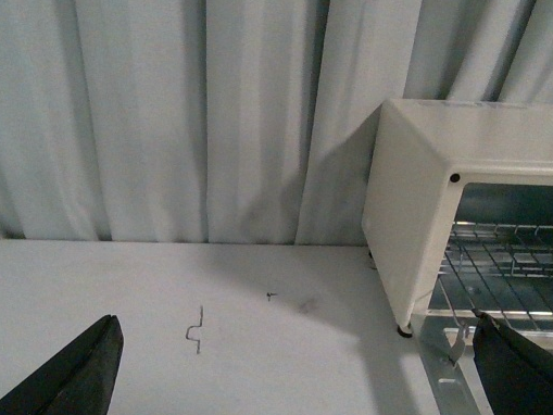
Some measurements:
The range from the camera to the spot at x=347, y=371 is 16 inches.
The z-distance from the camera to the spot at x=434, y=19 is 19 inches.
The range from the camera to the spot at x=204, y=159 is 21 inches.
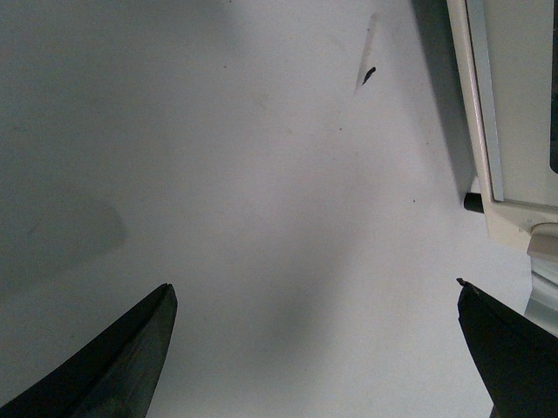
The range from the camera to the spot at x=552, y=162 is 8 inches.
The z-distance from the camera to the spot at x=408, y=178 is 9 inches.
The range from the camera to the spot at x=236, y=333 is 6 inches.
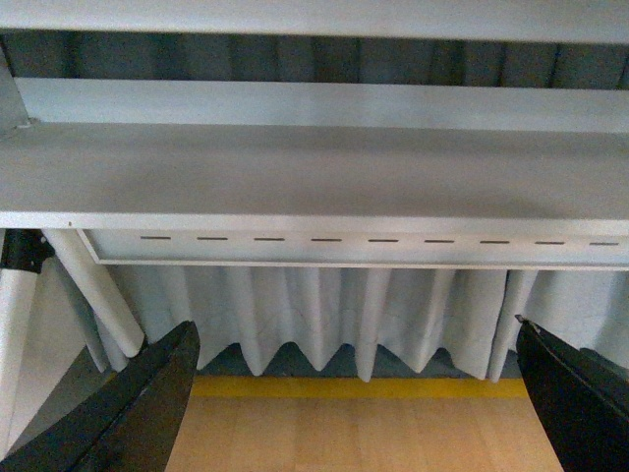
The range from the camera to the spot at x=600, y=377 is 3 inches.
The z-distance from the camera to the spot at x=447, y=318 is 31 inches.
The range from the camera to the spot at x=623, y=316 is 29 inches.
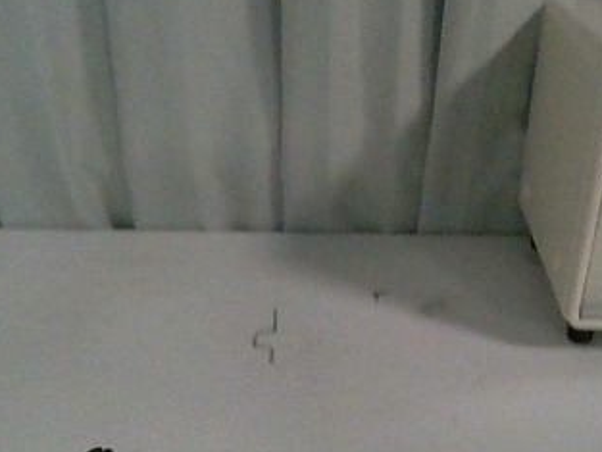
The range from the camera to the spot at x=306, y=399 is 20 inches.
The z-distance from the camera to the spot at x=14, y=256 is 26 inches.
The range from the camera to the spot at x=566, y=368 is 21 inches.
